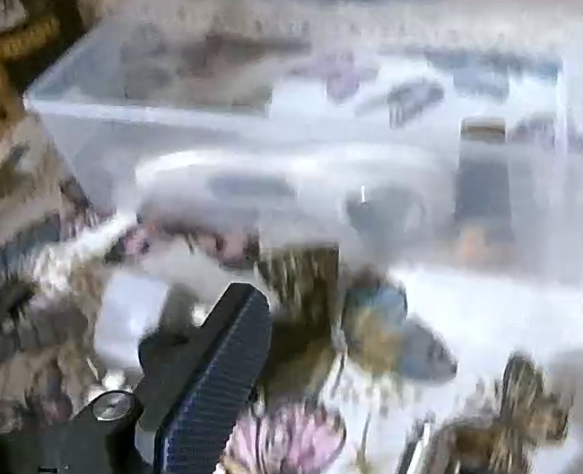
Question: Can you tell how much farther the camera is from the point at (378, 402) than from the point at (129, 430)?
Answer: 4.3 inches

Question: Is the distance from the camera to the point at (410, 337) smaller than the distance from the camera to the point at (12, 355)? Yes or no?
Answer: Yes

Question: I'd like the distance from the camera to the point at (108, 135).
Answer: 9.1 inches

